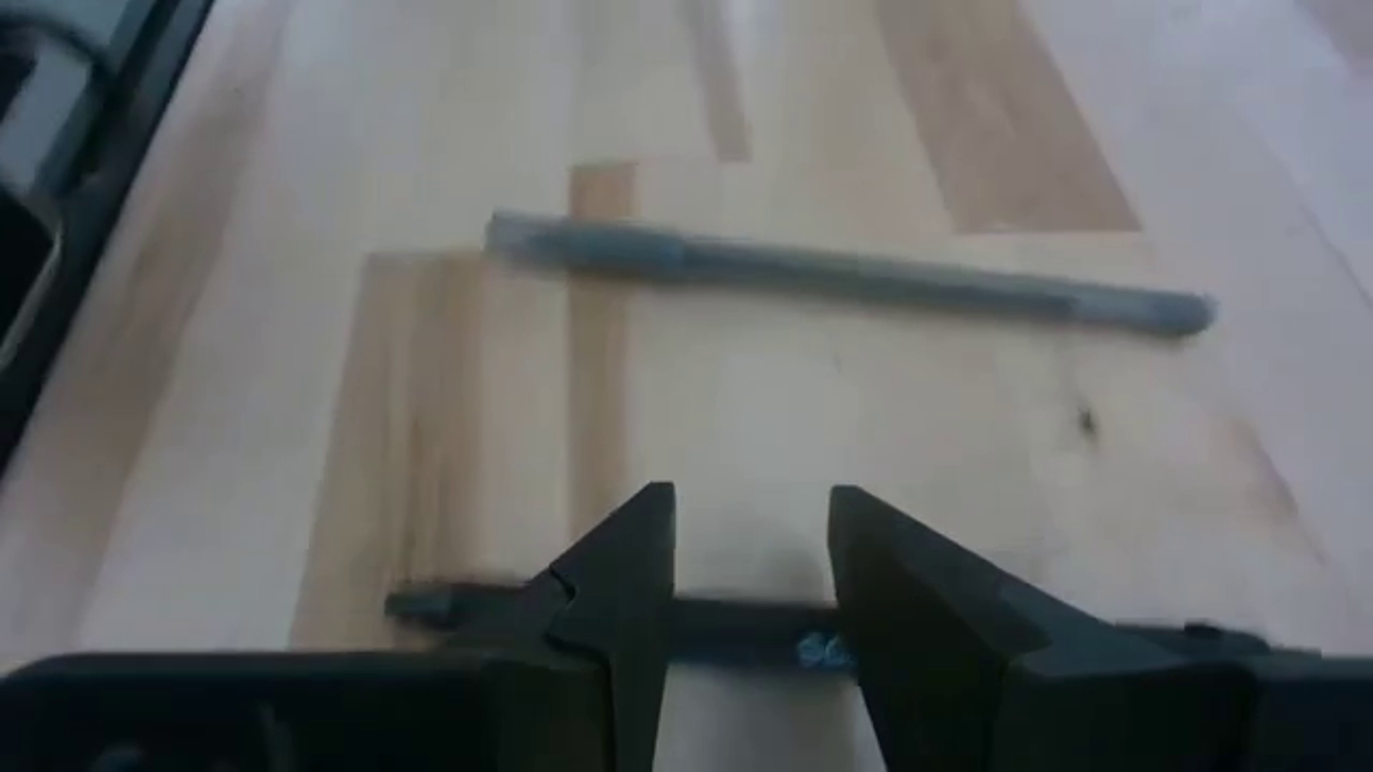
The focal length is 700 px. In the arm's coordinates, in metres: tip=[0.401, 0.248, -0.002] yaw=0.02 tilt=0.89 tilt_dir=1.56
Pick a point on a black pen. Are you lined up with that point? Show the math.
Black pen: at (730, 631)
Where the gripper would land if it went straight down: (746, 535)
Error right in the image ≈ -0.003 m
Error up in the image ≈ -0.017 m
Image right, in the arm's axes = (cos(yaw), sin(yaw)) = (cos(0.02), sin(0.02)) = (1.000, 0.020)
Image up, in the arm's axes = (-sin(yaw), cos(yaw)) = (-0.020, 1.000)
Move = error right × image right + error up × image up = -0.003 × (1.000, 0.020) + (-0.017) × (-0.020, 1.000) = (-0.003, -0.017) m
Goal = tip + move = (0.401, 0.248) + (-0.003, -0.017) = (0.398, 0.231) m
Distance to move = √((-0.003)² + (-0.017)²) = 0.017 m
Lined up (within 0.02 m)? 0.017 < 0.02, so yes
